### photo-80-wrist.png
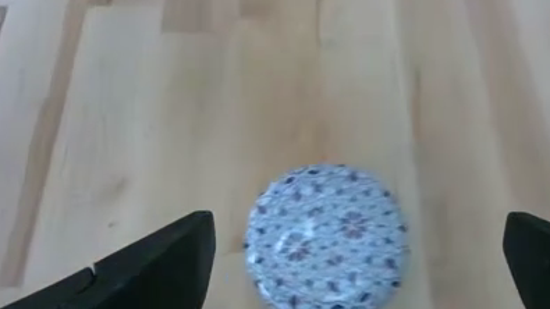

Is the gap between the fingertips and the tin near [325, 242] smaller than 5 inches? yes
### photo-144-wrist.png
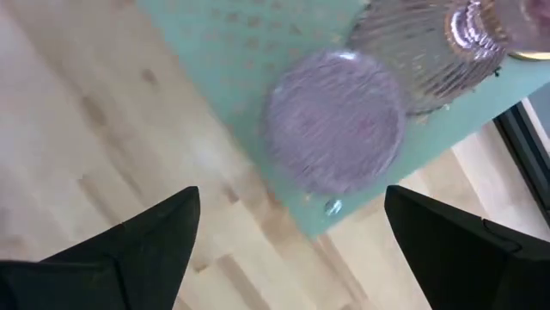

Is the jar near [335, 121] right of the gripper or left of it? right
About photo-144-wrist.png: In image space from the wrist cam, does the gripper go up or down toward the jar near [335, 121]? up
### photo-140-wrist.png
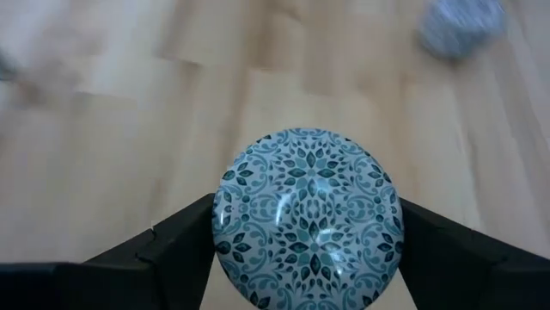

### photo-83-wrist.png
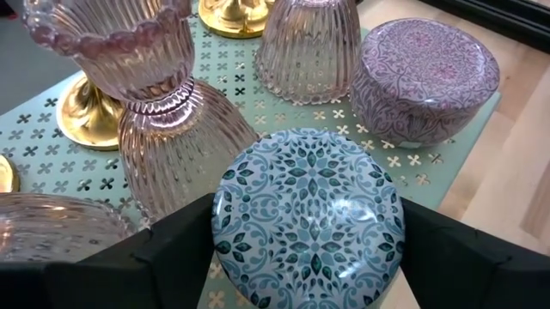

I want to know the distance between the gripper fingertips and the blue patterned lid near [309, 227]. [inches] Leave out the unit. 1.2
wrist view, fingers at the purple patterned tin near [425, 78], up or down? up
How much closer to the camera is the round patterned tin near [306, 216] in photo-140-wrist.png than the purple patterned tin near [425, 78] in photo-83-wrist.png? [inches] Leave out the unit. 1.3
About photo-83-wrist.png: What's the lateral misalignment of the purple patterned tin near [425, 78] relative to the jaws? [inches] 2.0 right
